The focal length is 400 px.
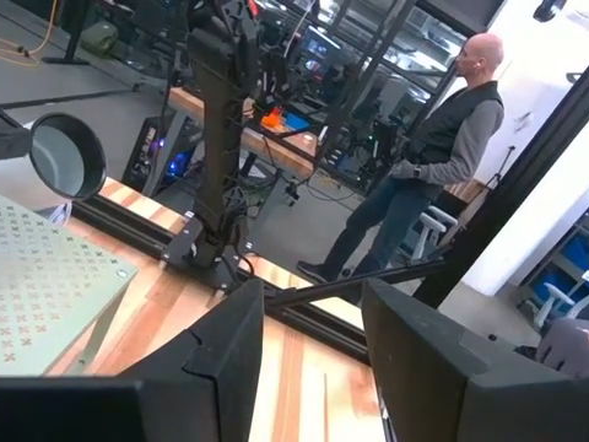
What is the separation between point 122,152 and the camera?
2.857 m

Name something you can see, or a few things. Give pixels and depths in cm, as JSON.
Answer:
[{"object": "person", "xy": [438, 161], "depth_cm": 220.2}]

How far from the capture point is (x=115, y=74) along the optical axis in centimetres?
431.7

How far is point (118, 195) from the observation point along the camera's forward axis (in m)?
0.781

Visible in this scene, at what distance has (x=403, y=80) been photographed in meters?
3.879

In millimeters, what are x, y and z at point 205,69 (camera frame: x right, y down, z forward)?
(-103, -175, 457)

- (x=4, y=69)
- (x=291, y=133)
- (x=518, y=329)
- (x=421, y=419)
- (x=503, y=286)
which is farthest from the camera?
(x=503, y=286)

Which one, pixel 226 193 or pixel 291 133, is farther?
pixel 291 133

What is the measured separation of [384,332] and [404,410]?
16 millimetres

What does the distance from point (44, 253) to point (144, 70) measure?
458.6 cm

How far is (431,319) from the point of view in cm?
8.0

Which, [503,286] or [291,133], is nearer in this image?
[291,133]

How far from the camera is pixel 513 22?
13.081 ft

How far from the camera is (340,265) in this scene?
273.4cm

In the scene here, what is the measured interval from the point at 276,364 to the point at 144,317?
20.8 cm

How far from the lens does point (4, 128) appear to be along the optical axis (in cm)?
26.0

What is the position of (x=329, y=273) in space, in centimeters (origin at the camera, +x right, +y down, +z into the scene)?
(24.1, 36.4, 277.7)

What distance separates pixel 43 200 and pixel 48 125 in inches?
3.69
